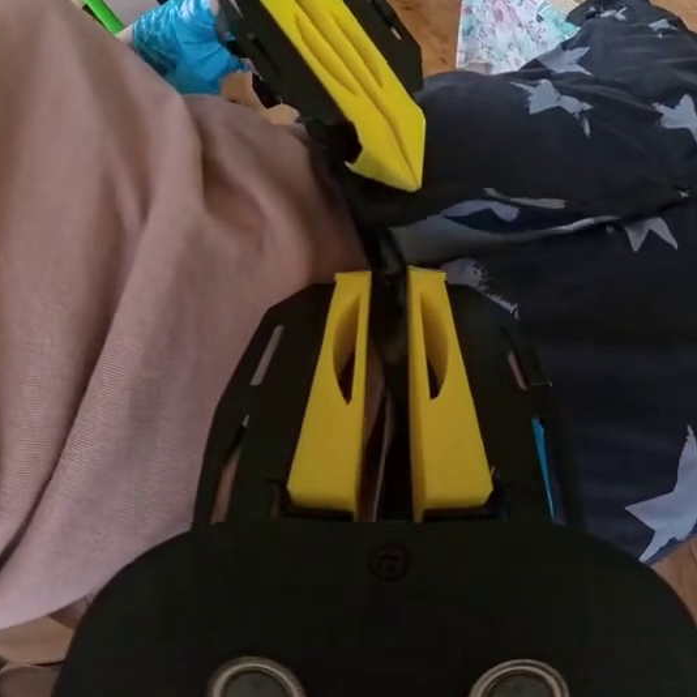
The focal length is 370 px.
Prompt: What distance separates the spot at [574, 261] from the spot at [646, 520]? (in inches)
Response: 8.5 inches

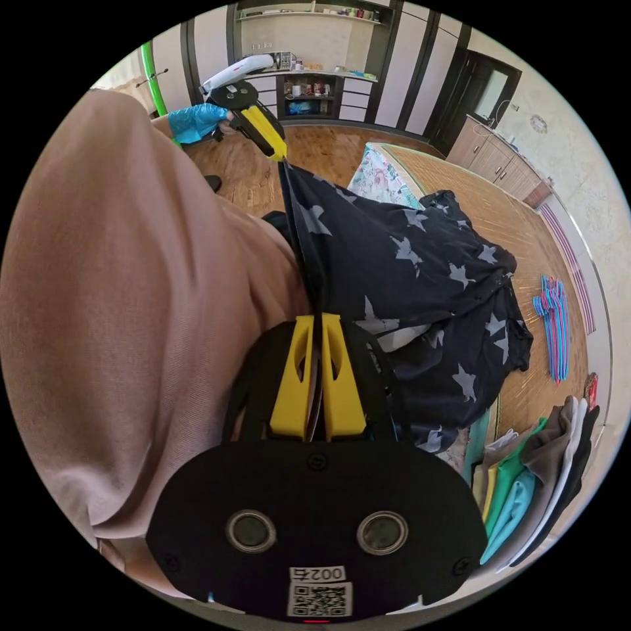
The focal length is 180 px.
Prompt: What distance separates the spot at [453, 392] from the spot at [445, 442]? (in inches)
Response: 4.6 inches

